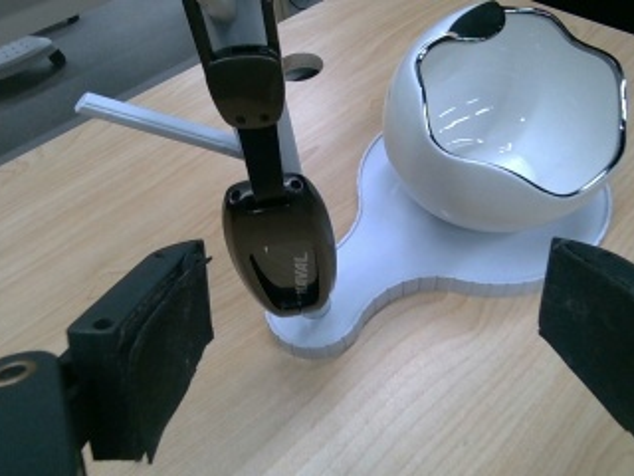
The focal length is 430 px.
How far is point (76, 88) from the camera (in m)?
1.476
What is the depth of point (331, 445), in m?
0.218
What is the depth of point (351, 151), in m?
0.344
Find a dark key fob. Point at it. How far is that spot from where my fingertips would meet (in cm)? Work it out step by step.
Where the fingertips would meet: at (365, 266), depth ≈ 11.4 cm
Dark key fob: at (278, 233), depth ≈ 16.0 cm
Forward = object depth − fingertip depth = 16.0 − 11.4 = 4.6 cm
Right of the fingertips ≈ -2.8 cm
Down from the fingertips ≈ -0.9 cm
Total distance = √(forward² + right² + down²) = √(4.6² + (-2.8)² + (-0.9)²) = 5.5 cm
